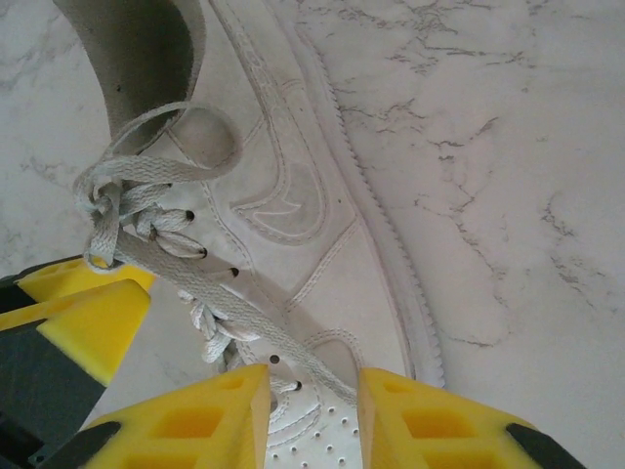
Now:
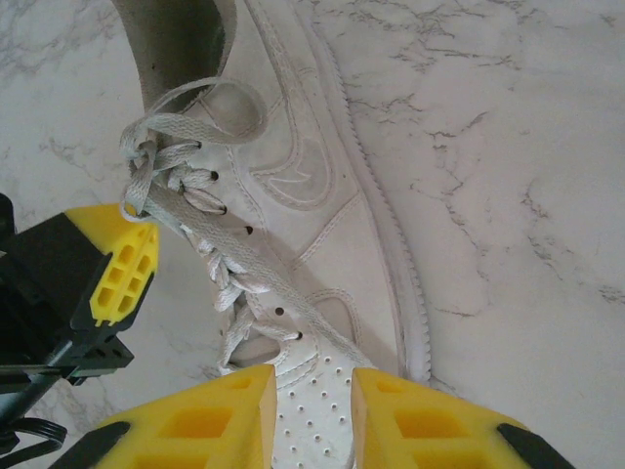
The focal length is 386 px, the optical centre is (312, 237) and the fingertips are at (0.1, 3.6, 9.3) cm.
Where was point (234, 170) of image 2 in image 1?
[212, 207]
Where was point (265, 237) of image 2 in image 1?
[253, 278]
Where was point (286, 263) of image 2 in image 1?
[279, 305]
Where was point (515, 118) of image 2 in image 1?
[530, 123]
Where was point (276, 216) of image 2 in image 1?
[265, 254]
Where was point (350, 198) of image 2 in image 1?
[347, 226]
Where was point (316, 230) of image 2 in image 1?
[311, 265]
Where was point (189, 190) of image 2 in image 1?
[162, 233]
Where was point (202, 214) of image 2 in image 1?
[180, 262]
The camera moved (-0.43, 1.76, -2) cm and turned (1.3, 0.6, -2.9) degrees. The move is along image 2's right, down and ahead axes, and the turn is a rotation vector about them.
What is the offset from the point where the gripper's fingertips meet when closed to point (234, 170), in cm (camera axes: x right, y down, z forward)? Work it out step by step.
Same point in image 1: (212, 207)
Lens distortion: small
With the camera's turn undone = (212, 207) rotated by (-1.3, -0.6, 2.9) degrees = (209, 211)
Disparity in y = 211 - 170 = 41 px
Pixels from centre = 211 - 237 = -26 px
Depth = (focal length · move down - pixels from centre · move ahead) / disparity = (386 · 1.76 - (-26) · (-2)) / 41 = (679.36 - 52) / 41 = 627.36 / 41 = 15.3 cm
Right of the camera = (x - centre x) · depth / focal length = (234 - 312) · 15.3 / 386 = -3.1 cm
Down from the camera = (y - centre y) · depth / focal length = (170 - 237) · 15.3 / 386 = -2.7 cm
From the fingertips = (right, down, depth) - fingertips = (-3.1, -2.7, 15.3) - (0.1, 3.6, 9.3) = (-3.2, -6.3, 6.0) cm
Is that point where the fingertips would close? no
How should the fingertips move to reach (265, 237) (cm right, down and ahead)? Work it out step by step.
Same point in image 1: (253, 278)
Lens distortion: small
With the camera's turn undone = (253, 278) rotated by (-1.3, -0.6, 2.9) degrees = (246, 284)
Disparity in y = 284 - 237 = 47 px
Pixels from centre = 284 - 237 = 47 px
Depth = (focal length · move down - pixels from centre · move ahead) / disparity = (386 · 1.76 - 47 · (-2)) / 47 = (679.36 - (-94)) / 47 = 773.36 / 47 = 16.5 cm
Right of the camera = (x - centre x) · depth / focal length = (265 - 312) · 16.5 / 386 = -2.0 cm
Down from the camera = (y - centre y) · depth / focal length = (237 - 237) · 16.5 / 386 = 0.0 cm
From the fingertips = (right, down, depth) - fingertips = (-2.0, 0.0, 16.5) - (0.1, 3.6, 9.3) = (-2.1, -3.6, 7.2) cm
Is that point where the fingertips would close? no
